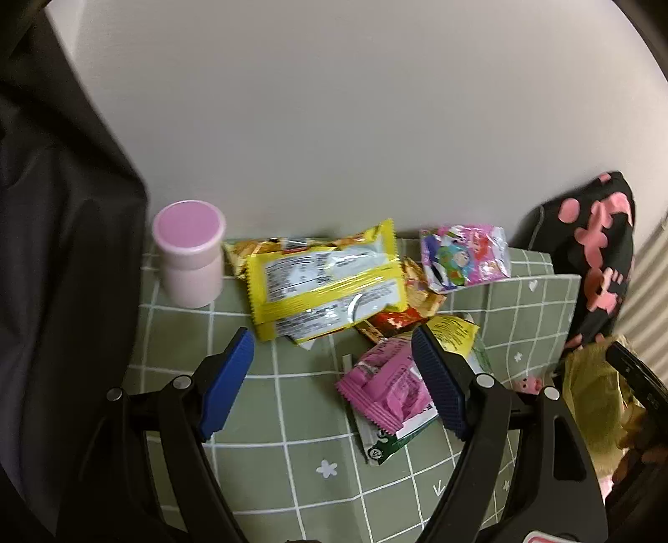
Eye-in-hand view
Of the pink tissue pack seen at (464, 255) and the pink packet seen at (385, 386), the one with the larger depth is the pink tissue pack.
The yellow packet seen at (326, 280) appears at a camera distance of 18.9cm.
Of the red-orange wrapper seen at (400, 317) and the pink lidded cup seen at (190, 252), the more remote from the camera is the red-orange wrapper.
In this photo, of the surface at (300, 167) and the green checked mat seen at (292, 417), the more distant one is the surface at (300, 167).
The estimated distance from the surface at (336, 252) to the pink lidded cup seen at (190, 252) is 10.6cm.
